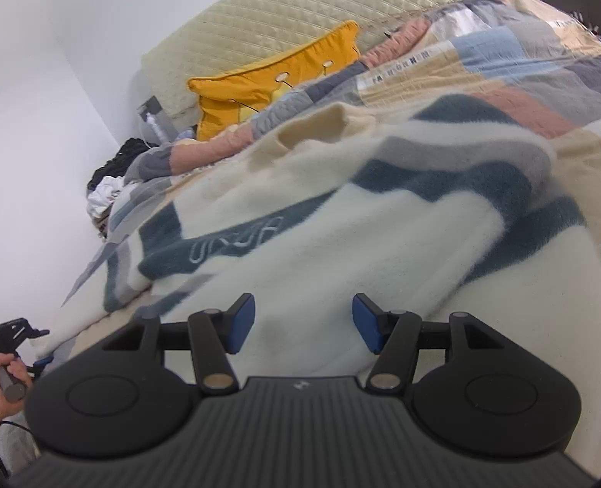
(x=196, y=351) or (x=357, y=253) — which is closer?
(x=196, y=351)

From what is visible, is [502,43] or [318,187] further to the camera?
[502,43]

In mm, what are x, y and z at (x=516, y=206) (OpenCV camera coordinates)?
(131, -21, 136)

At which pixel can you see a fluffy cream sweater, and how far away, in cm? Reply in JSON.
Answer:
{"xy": [375, 239], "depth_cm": 18.5}

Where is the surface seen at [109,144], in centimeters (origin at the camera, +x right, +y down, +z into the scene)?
(-109.2, -55.3, 128.8)

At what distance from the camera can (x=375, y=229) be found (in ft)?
0.63

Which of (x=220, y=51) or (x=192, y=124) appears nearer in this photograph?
(x=220, y=51)

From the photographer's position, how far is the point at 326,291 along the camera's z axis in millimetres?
170

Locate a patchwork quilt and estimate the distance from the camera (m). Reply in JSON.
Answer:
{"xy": [490, 51], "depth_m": 0.390}

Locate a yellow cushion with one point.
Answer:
(275, 89)

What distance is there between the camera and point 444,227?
15.9 cm

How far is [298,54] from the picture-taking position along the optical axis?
79.6 centimetres

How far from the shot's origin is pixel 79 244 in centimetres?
102.9

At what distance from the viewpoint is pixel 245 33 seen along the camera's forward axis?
2.775 feet

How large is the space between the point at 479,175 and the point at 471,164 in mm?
20

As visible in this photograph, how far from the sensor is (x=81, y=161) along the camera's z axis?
1.10 m

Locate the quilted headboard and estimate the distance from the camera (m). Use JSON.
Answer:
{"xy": [259, 35], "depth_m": 0.847}

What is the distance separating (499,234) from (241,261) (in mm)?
190

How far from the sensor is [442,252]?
149 millimetres

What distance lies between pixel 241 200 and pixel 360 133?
0.20m

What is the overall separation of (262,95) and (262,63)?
0.638 ft
